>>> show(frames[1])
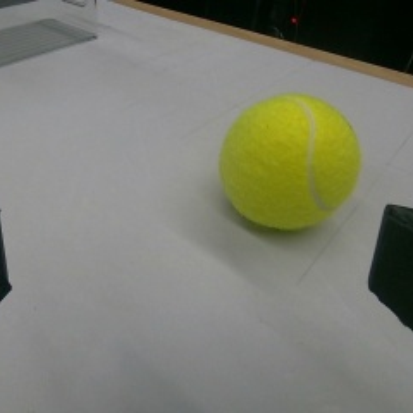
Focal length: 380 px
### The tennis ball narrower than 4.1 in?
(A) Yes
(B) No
A

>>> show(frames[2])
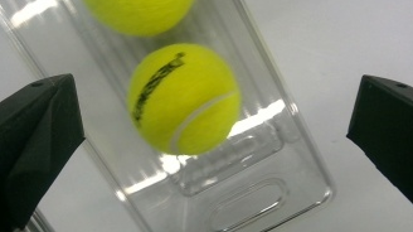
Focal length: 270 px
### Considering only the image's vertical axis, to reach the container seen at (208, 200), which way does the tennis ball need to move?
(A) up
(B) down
B

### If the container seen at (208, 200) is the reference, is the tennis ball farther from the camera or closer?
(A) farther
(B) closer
B

